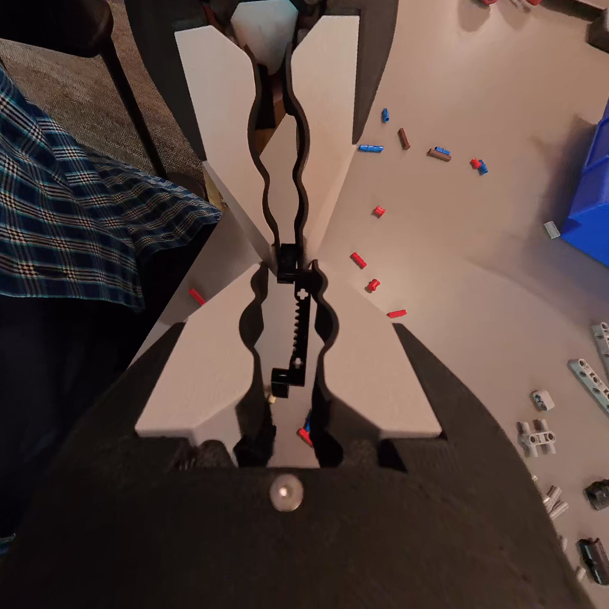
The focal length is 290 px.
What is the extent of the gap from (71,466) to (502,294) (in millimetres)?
313

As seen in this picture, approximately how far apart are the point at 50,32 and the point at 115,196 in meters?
0.14

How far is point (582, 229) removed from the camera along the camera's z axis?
0.28m

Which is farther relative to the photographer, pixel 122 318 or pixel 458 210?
pixel 458 210

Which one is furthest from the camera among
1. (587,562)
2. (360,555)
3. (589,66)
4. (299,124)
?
(589,66)

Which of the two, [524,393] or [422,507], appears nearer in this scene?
[422,507]

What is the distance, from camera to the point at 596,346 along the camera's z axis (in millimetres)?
276

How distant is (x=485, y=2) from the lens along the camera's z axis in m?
0.37

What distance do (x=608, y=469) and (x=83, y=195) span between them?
468mm

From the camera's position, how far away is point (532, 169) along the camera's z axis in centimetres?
31.6

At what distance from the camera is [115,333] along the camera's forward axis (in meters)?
0.23

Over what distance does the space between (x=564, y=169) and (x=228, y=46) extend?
0.39 metres

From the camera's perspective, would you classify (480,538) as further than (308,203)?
No

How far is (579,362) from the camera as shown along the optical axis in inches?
10.20

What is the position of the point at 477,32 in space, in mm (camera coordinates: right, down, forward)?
(215, -342, 360)

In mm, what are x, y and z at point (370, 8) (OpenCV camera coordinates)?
(23, -103, 97)

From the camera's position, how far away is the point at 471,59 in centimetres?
34.4

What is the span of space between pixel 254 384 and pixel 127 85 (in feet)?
2.61

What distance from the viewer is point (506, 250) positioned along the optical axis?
284 millimetres

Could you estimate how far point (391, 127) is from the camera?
0.30 m

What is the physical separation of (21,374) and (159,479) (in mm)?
175

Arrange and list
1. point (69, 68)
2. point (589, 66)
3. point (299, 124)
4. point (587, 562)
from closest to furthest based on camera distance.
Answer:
point (299, 124) < point (587, 562) < point (589, 66) < point (69, 68)

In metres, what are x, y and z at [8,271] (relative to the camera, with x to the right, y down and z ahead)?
(-0.144, -0.016, 0.131)
